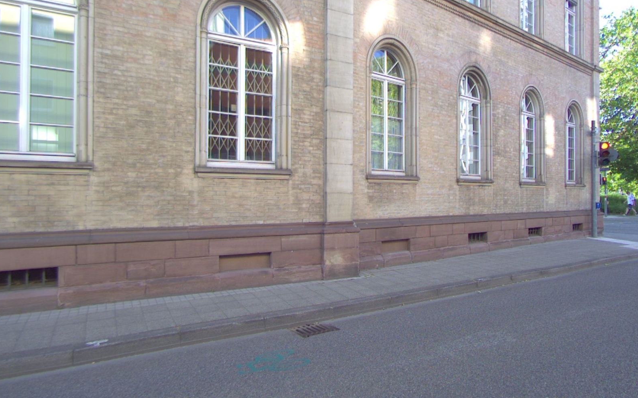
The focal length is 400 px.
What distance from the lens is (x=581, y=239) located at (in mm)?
12018

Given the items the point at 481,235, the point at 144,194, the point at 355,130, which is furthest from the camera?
the point at 481,235

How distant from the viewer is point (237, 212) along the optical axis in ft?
20.6

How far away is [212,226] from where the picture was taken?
6.09 m

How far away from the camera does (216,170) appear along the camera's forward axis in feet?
20.0

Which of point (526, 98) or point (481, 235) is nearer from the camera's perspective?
point (481, 235)

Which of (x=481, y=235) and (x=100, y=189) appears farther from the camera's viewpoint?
(x=481, y=235)

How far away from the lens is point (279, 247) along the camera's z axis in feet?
21.5

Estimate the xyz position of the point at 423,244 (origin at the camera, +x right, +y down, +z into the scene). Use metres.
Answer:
(2.33, 0.98, 8.83)

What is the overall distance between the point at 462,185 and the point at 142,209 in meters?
7.37

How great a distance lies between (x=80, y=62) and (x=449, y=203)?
7813mm

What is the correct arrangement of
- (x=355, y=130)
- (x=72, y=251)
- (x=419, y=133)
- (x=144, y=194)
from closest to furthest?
(x=72, y=251) < (x=144, y=194) < (x=355, y=130) < (x=419, y=133)

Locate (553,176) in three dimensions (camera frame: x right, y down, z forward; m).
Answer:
(7.68, -0.73, 12.78)

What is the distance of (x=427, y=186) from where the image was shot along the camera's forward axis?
9008mm

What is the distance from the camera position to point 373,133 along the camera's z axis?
8.44 metres

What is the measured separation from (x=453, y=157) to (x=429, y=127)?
1.08 m

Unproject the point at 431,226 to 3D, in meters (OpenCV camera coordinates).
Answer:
(2.56, 0.60, 8.97)

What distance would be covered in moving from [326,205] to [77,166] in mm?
3723

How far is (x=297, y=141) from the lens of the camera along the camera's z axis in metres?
6.73

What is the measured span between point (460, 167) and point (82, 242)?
853cm

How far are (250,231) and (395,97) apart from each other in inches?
188

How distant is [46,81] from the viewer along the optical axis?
5.76m

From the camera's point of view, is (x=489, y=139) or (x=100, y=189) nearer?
(x=100, y=189)
